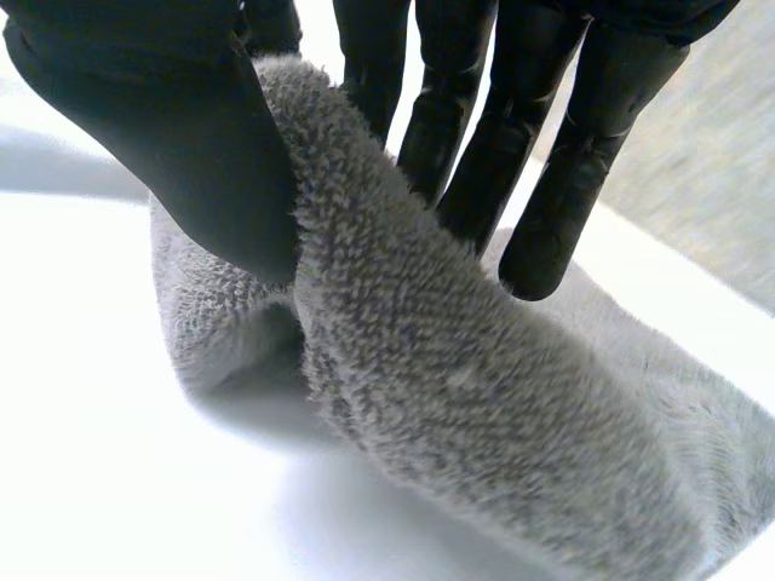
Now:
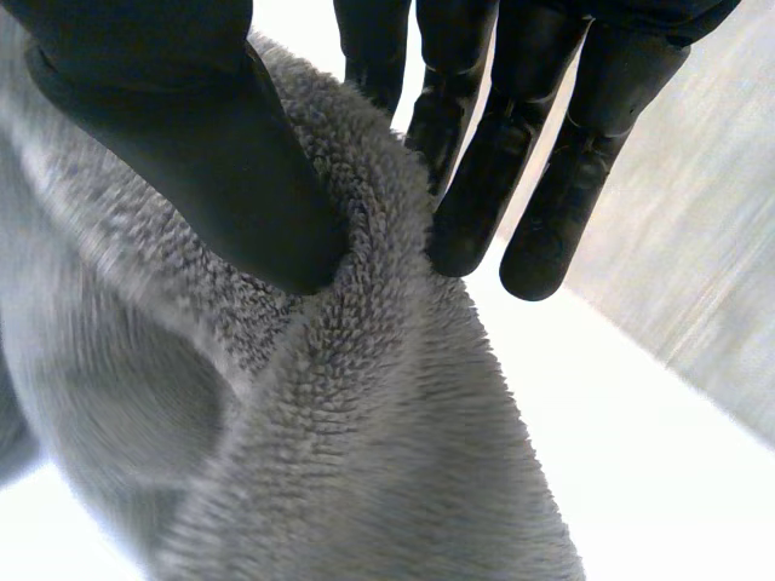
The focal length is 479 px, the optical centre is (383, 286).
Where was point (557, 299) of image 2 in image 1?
[654, 248]
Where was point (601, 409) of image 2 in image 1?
[723, 354]
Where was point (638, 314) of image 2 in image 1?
[757, 260]
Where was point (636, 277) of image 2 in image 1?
[756, 218]
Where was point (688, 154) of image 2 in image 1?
out of view
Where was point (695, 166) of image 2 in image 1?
out of view
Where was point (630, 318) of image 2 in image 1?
[746, 266]
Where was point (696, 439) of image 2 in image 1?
out of view
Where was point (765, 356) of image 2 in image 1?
out of view
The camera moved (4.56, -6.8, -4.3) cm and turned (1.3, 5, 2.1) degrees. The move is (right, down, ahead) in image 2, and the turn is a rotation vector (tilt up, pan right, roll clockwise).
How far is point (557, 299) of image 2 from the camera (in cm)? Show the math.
Match in image 1: (654, 248)
Lens distortion: small
Without the rotation = (654, 248) rotated by (-1.3, -5, -2.1) degrees = (600, 252)
Shift in y = 252 − 299 = -47 px
Pixels from centre = 252 − 286 = -34 px
Depth = (focal length × move down − pixels from centre × move ahead) ÷ shift = (479 × (-6.8) − (-34) × (-4.3)) ÷ (-47) = (-3257.2 − 146.2) ÷ (-47) = -3403.4 ÷ (-47) = 72.4 cm
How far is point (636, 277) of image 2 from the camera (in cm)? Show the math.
Match in image 1: (756, 218)
Lens distortion: small
Without the rotation = (756, 218) rotated by (-1.3, -5, -2.1) degrees = (690, 221)
Shift in y = 221 − 277 = -56 px
Pixels from centre = 221 − 286 = -65 px
Depth = (focal length × move down − pixels from centre × move ahead) ÷ shift = (479 × (-6.8) − (-65) × (-4.3)) ÷ (-56) = (-3257.2 − 279.5) ÷ (-56) = -3536.7 ÷ (-56) = 63.2 cm
